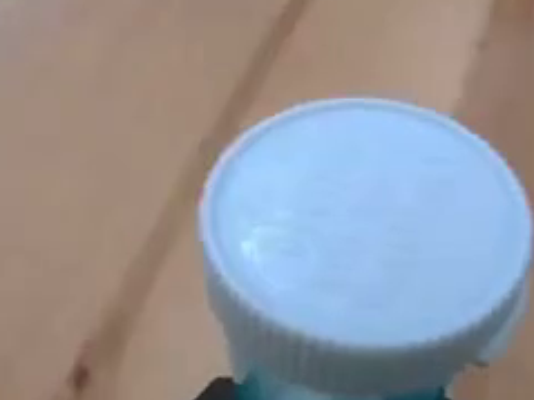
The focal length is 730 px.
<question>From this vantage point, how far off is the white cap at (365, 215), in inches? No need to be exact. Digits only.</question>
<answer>2</answer>
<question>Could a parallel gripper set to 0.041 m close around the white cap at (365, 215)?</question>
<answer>Yes</answer>
